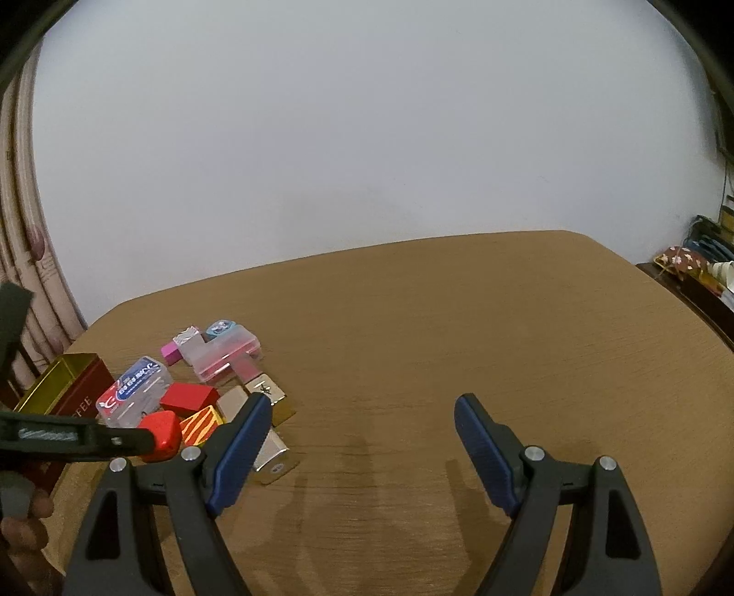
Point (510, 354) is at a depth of 20.6 centimeters.
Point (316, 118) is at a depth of 39.3 centimeters.
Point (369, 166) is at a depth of 44.0 centimeters.
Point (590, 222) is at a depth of 44.3 centimeters.
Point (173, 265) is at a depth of 54.8 centimeters.
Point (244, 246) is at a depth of 52.5 centimeters.
